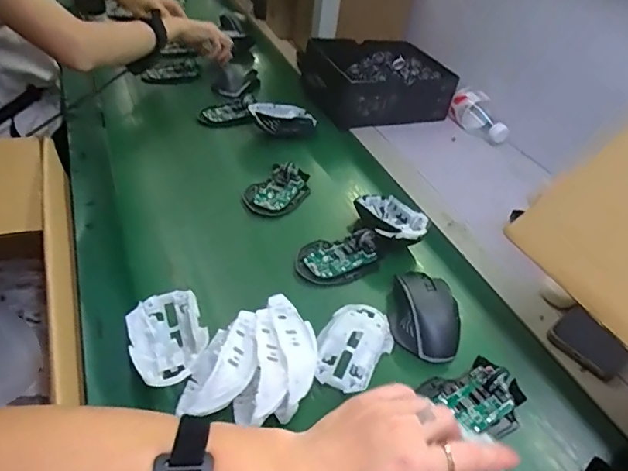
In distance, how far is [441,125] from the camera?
911mm

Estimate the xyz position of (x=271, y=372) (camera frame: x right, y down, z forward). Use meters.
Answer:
(-0.035, 0.111, 0.403)

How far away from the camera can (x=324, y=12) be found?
0.883 metres

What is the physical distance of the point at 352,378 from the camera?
45.5cm

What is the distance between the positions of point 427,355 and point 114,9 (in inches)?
37.37

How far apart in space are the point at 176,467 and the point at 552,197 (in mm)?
376

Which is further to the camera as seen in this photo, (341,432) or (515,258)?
(515,258)

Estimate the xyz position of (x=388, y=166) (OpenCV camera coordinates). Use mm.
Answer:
(127, -117, 843)

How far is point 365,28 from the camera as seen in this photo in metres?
1.013

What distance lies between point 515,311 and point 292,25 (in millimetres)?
826

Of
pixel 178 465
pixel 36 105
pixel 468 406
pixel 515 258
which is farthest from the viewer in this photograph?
pixel 36 105

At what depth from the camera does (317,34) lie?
2.962ft

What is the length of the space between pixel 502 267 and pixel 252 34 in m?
0.726

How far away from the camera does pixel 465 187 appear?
77.1 cm

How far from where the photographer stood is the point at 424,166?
32.80 inches

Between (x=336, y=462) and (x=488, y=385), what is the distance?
214mm

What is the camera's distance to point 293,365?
1.340 feet

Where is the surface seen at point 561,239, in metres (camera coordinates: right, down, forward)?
(0.209, 0.004, 0.419)

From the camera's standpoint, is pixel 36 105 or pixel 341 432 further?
pixel 36 105

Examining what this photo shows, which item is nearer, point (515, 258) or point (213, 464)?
point (213, 464)

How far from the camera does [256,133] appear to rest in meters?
0.819

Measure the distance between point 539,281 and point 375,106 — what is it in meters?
0.407

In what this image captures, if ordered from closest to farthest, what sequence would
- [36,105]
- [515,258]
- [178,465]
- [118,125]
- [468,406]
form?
[178,465] → [468,406] → [515,258] → [118,125] → [36,105]
